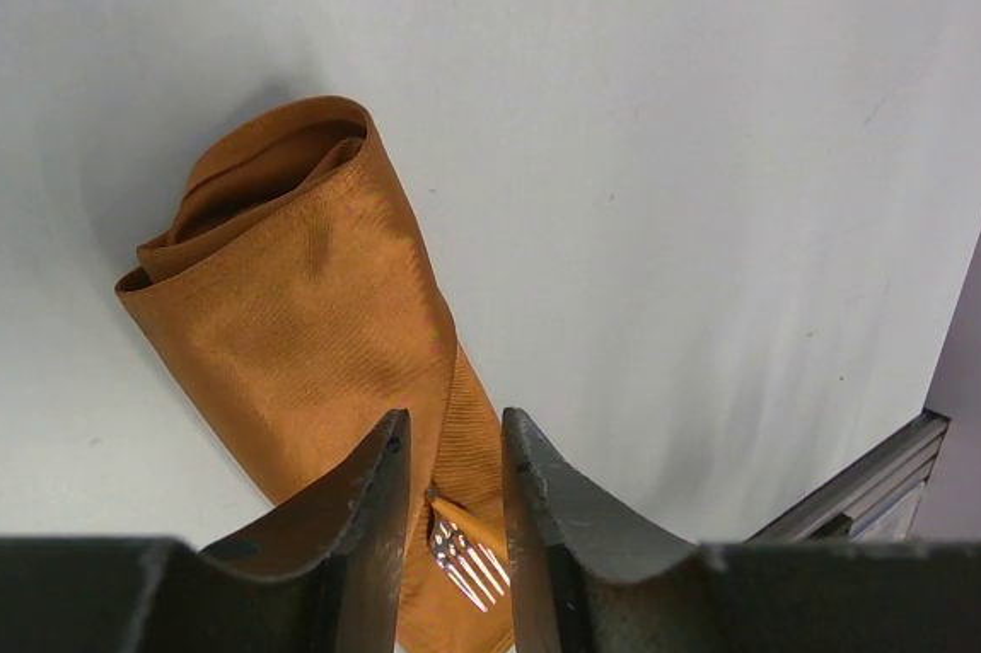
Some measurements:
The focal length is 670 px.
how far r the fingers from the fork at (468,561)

about 145 millimeters

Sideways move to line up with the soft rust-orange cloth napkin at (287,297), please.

left by 43 millimeters

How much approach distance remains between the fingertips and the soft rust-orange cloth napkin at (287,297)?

about 37 millimeters

